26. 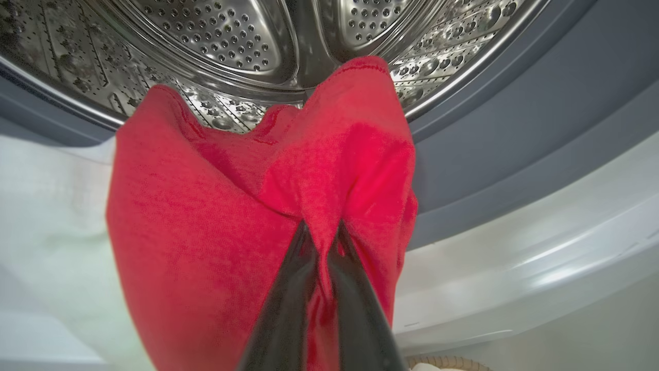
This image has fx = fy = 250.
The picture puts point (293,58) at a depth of 41 centimeters.
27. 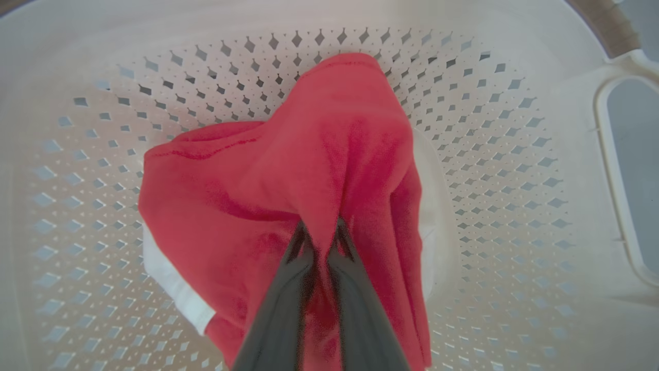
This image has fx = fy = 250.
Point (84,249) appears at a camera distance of 16 centimeters.
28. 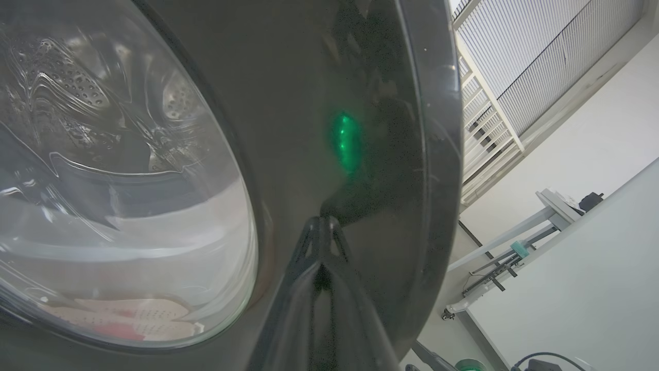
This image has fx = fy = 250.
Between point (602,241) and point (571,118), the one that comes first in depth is point (602,241).
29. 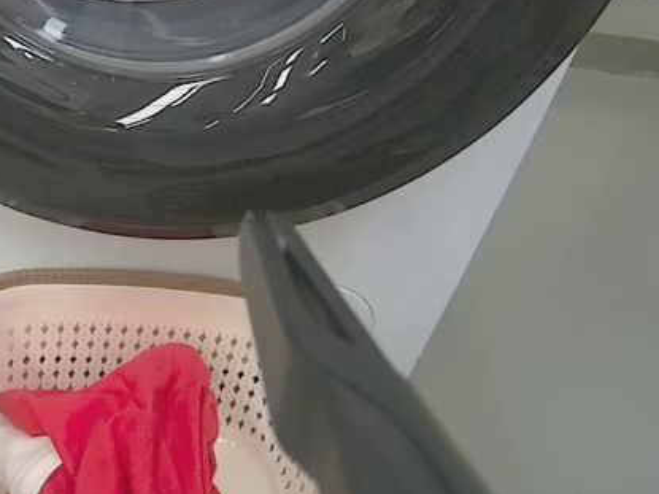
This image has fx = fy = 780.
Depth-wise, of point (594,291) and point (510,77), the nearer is point (510,77).
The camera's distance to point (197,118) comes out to 48 centimeters.
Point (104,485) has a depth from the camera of 47 centimeters.
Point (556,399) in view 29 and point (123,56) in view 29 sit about 57 centimeters from each other.
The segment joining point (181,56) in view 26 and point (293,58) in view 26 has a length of 17 centimeters.
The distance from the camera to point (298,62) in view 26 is 41 centimeters.
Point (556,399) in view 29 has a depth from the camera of 85 centimeters.
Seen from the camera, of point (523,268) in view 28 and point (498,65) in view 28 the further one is point (498,65) in view 28.
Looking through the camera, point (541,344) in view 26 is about 38 centimeters away.
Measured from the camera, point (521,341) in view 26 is 38 centimeters away.
